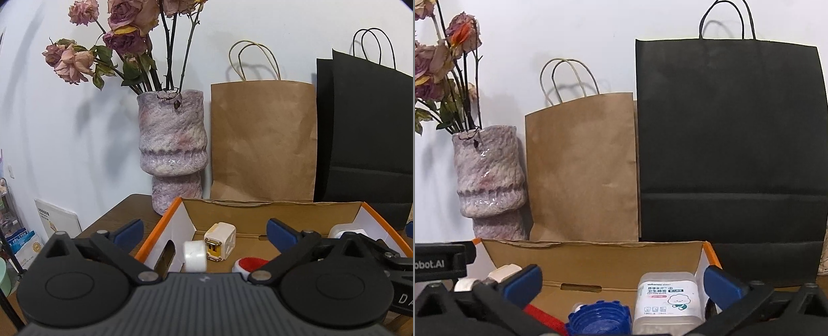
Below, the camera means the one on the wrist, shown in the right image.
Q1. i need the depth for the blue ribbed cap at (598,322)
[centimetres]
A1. It's 17.2 centimetres away.

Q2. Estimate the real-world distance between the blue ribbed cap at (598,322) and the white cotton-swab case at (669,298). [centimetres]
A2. The distance is about 7.2 centimetres.

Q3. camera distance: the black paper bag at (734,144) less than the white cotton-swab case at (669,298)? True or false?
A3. false

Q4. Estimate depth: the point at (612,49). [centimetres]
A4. 40.4 centimetres or so.

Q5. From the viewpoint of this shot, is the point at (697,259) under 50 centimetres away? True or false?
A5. true

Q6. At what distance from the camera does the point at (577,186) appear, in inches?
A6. 14.3 inches, roughly.

